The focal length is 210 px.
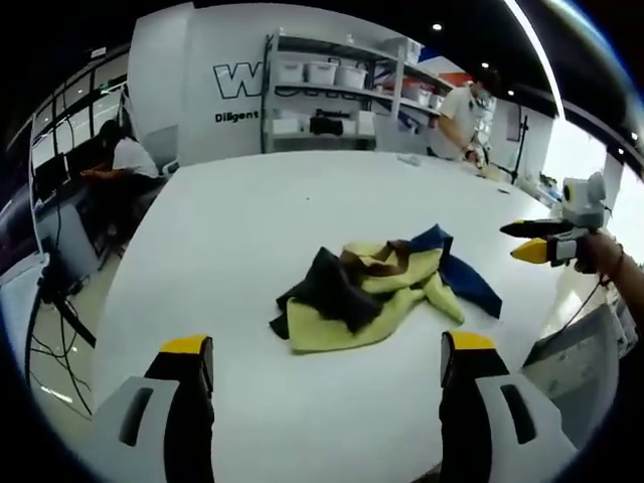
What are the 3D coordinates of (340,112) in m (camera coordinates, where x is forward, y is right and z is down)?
(2.551, 0.189, -1.781)

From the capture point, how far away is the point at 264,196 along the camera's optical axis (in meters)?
0.559

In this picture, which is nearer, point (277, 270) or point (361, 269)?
point (361, 269)

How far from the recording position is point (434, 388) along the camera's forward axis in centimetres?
18.4

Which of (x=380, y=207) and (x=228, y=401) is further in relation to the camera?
(x=380, y=207)

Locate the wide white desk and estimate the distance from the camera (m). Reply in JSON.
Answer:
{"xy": [243, 210], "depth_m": 0.490}

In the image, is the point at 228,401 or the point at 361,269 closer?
the point at 228,401

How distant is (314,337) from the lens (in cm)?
23.9

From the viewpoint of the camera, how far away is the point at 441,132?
1.390m

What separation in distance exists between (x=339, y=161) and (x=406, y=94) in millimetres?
2474

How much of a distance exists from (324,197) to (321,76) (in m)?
1.876

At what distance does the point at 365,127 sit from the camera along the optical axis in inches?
89.04

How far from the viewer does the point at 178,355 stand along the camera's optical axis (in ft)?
0.236

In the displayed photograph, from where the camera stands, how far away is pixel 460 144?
4.242 feet

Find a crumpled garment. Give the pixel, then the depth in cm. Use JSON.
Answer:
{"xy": [376, 294], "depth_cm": 28.1}

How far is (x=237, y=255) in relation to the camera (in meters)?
0.358

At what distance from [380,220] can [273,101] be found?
1.830 metres

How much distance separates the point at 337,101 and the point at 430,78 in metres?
1.493

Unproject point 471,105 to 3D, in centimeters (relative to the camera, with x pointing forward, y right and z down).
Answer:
(110.2, 111.0, -104.9)
